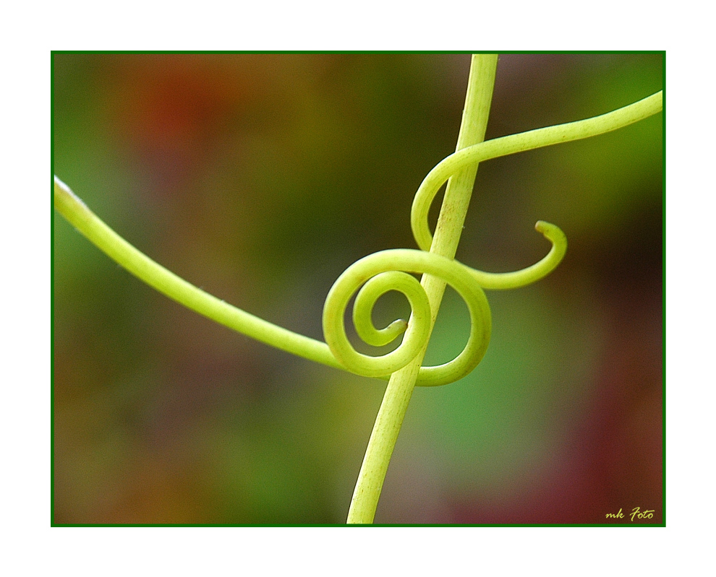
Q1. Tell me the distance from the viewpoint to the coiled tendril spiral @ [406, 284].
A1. 11.2 centimeters.

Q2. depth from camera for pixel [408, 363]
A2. 11.4 centimeters.

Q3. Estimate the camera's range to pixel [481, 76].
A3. 11.9 centimeters.

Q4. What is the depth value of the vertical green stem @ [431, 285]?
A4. 11.7 centimeters.

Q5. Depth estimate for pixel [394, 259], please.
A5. 10.8 centimeters.

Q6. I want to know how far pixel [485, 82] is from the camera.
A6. 11.9 centimeters.

